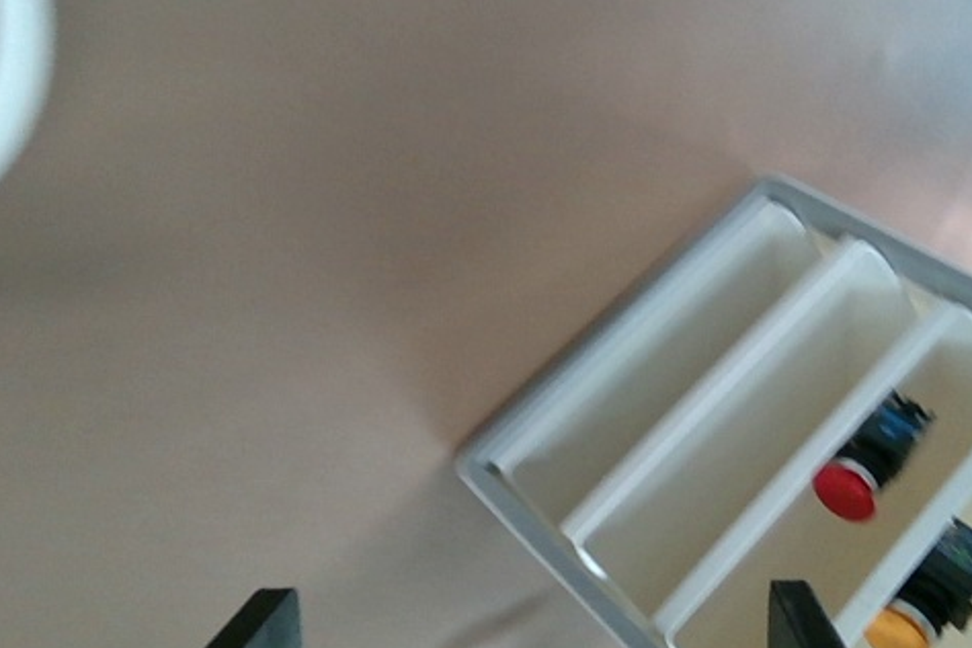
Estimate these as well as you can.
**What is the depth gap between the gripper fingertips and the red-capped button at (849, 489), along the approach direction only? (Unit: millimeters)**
264

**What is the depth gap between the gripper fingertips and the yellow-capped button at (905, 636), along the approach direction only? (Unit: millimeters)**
239

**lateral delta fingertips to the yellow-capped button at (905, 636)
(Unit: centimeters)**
17.6 right

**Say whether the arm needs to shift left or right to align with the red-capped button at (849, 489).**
right

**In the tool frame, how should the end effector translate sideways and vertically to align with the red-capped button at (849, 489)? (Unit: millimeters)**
152 right, 63 down

